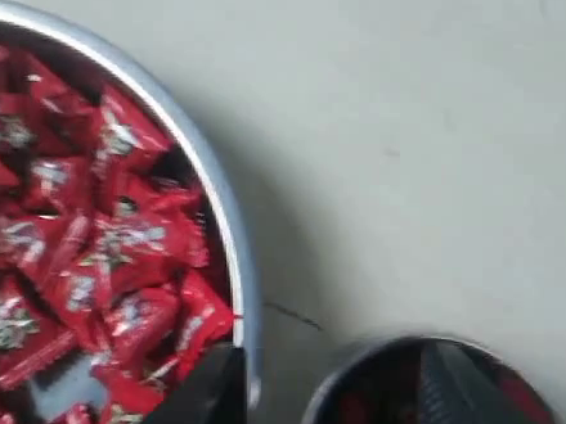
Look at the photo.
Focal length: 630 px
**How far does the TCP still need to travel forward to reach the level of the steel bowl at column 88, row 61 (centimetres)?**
Estimated 12.5 cm.

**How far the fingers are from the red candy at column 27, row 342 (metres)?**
That's about 0.145 m.

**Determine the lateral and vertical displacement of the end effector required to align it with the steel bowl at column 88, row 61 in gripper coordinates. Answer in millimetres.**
It's 84 mm left and 47 mm up.

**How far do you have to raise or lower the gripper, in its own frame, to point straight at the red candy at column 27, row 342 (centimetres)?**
Shift 4.4 cm down.

